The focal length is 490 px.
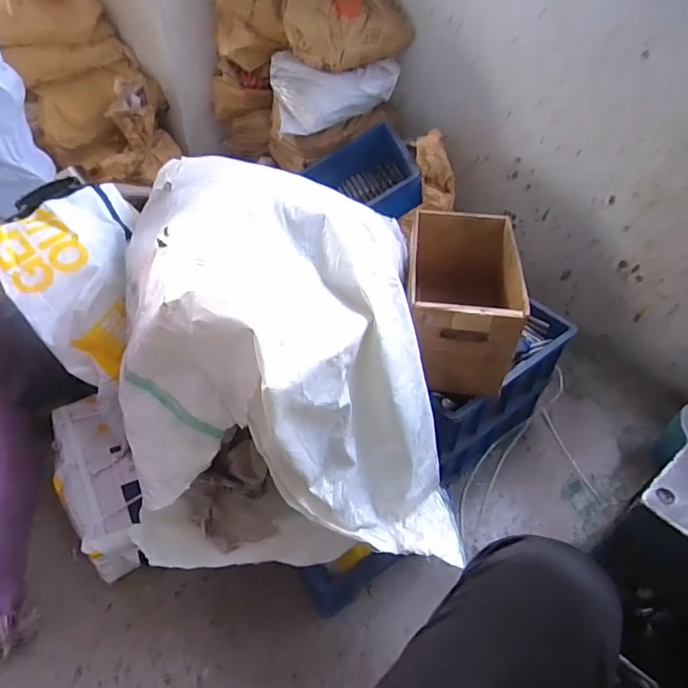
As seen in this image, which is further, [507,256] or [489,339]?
[507,256]

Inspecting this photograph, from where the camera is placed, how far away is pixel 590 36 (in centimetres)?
111.5

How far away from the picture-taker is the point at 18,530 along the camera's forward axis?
36.49 inches

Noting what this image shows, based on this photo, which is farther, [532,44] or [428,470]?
[532,44]

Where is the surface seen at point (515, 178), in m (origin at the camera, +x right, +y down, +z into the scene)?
(0.494, -0.475, 1.417)

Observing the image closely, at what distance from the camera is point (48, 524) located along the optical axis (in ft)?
3.317

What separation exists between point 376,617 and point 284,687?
0.646ft

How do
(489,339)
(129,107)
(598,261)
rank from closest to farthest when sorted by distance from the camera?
(489,339), (598,261), (129,107)

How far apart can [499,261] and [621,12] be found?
23.80 inches

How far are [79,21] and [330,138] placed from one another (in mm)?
983

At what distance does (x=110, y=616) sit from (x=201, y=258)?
2.243ft

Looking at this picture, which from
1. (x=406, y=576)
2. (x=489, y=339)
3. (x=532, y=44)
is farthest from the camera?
(x=532, y=44)

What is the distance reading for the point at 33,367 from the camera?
1218mm

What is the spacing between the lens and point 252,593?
0.941 metres

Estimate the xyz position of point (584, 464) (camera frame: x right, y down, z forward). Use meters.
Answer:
(0.614, 0.309, 1.260)

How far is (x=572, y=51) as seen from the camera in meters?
1.157

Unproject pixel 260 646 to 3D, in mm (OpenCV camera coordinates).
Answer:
(-148, 539, 879)

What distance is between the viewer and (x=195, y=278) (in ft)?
2.246

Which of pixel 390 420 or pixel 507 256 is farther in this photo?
pixel 507 256

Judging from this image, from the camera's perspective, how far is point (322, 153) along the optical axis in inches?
58.55

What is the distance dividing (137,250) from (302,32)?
911mm

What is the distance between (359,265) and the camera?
724mm

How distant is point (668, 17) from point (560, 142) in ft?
1.068
